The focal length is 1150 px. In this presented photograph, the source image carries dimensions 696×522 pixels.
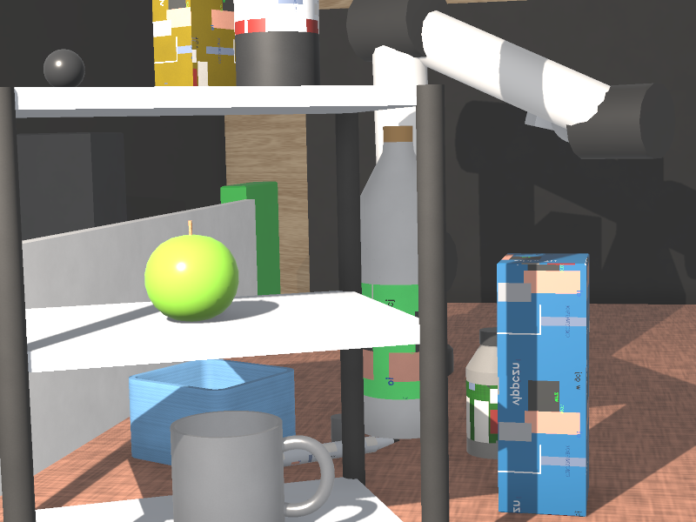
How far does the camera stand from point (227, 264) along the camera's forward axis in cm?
79.1

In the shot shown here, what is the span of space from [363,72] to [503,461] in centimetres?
127.9

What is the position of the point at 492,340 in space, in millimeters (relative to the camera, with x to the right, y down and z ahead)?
(135, 74, 1068)

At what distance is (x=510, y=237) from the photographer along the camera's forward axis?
6.759 feet

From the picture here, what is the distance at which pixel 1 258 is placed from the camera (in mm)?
683

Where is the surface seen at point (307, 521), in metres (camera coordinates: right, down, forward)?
(-0.030, 0.196, 0.862)

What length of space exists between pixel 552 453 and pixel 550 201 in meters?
1.185

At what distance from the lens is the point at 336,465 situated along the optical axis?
1058 mm

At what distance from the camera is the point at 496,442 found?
3.492 ft

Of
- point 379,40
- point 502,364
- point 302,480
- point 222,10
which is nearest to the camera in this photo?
point 222,10

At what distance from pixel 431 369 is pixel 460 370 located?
28.34 inches

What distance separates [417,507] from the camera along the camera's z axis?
931 millimetres

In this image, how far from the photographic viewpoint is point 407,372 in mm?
1138

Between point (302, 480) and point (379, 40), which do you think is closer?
point (302, 480)

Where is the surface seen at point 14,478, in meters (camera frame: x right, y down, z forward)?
(-0.203, 0.132, 0.697)

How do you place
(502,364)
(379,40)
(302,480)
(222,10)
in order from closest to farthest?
(222,10) → (502,364) → (302,480) → (379,40)

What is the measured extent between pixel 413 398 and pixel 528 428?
0.827 ft

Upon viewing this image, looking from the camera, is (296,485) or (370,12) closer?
(296,485)

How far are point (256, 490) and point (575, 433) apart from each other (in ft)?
0.860

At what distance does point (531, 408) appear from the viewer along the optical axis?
899 mm

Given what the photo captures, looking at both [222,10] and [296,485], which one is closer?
[222,10]

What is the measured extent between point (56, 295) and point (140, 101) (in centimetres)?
69.5

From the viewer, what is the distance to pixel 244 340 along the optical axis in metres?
0.739
